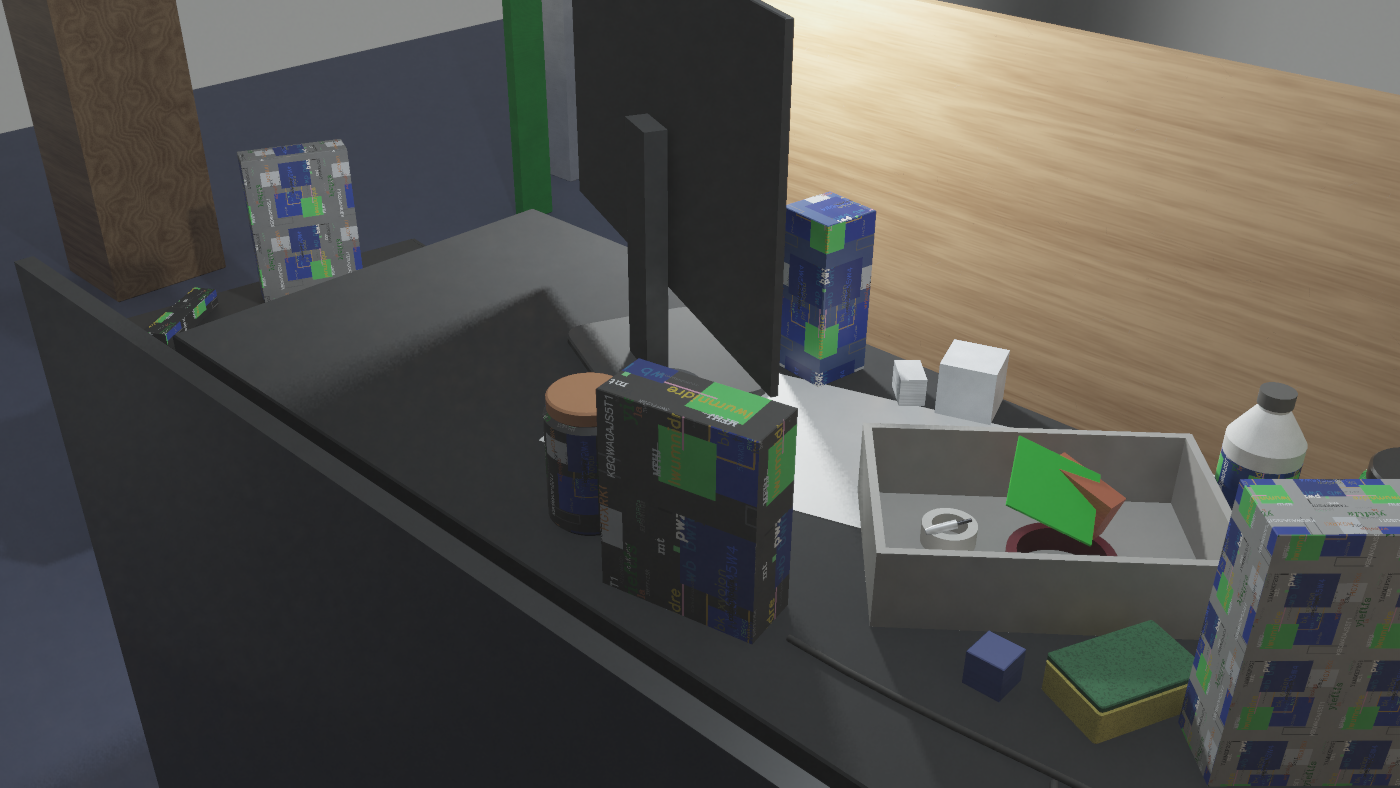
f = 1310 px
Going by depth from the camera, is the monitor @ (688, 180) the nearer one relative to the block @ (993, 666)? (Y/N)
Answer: N
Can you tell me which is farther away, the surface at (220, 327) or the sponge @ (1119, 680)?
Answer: The surface at (220, 327) is the more distant one.
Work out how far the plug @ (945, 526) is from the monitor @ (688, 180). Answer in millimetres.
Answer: approx 416 millimeters
